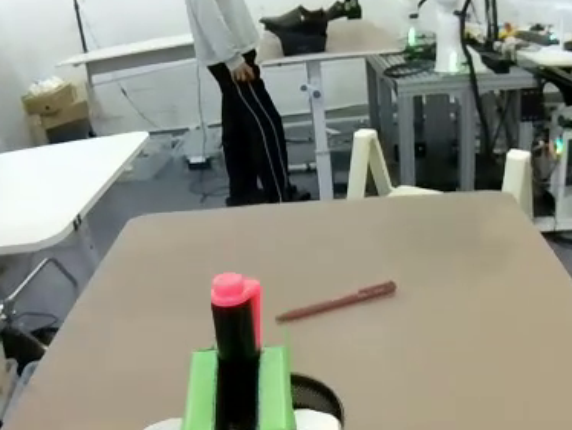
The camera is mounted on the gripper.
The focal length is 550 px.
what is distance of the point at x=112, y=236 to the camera roughly 2.96 m
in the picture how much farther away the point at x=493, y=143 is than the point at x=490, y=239 roughly 1.99 m
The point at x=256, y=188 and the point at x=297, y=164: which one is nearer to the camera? the point at x=256, y=188
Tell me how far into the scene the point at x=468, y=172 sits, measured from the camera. roughly 2.45 m
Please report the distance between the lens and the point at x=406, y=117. roughly 2.33 m
